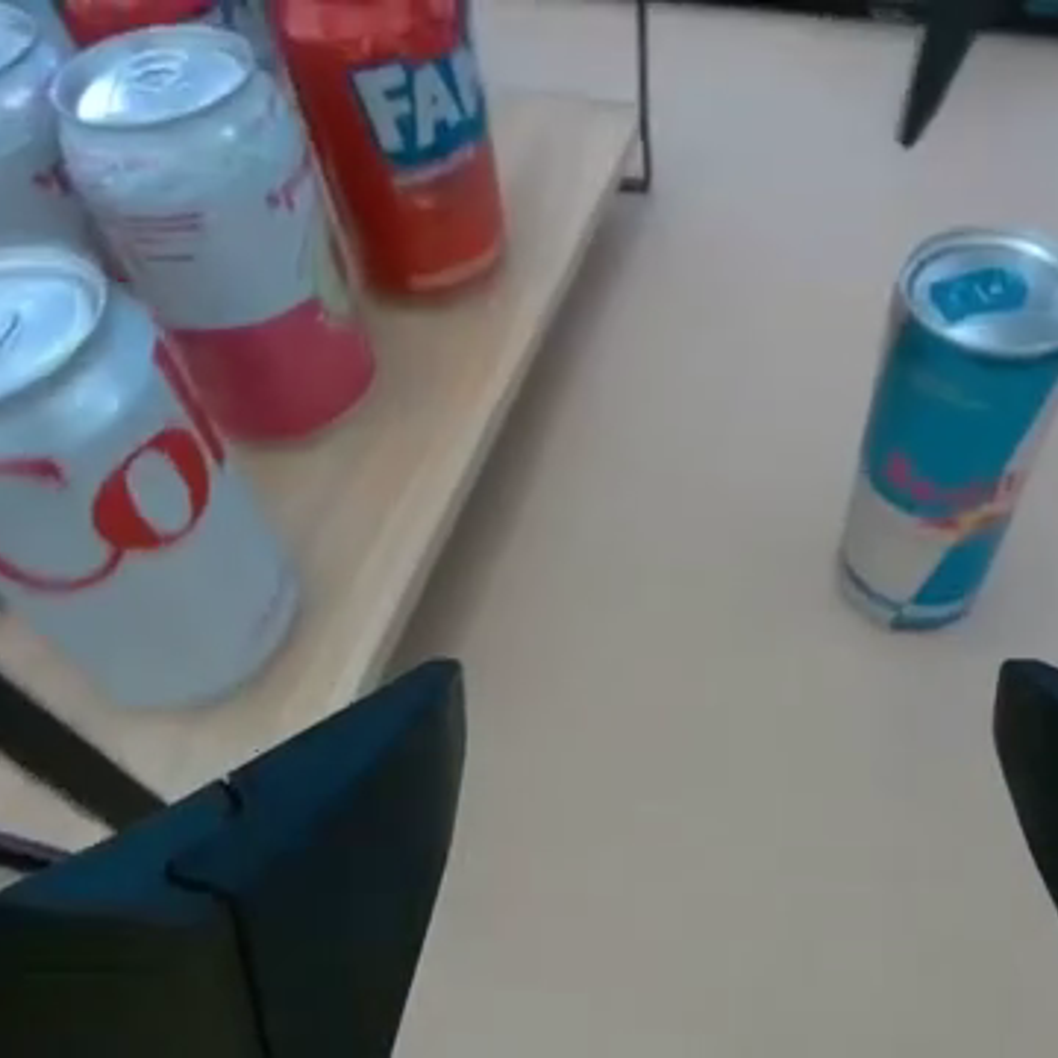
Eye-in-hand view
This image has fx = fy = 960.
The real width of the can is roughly 4.9 centimetres.
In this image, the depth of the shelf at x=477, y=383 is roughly 36.3 centimetres.
